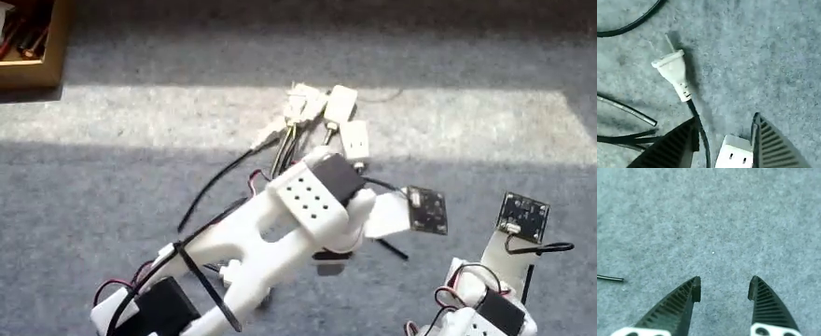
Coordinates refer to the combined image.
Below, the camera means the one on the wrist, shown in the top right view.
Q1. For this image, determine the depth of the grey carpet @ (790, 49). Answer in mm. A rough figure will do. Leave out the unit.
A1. 164

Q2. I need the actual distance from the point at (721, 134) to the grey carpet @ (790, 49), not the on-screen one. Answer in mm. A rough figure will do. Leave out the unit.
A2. 93

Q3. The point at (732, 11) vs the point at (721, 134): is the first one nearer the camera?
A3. Yes

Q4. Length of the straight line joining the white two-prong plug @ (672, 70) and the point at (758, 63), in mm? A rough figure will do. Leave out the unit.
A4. 66

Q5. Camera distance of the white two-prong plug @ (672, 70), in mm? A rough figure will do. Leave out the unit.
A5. 165

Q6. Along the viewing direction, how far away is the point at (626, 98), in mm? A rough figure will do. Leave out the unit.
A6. 186

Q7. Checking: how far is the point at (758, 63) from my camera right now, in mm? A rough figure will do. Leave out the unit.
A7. 170

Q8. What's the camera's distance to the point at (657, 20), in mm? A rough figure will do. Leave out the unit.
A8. 160

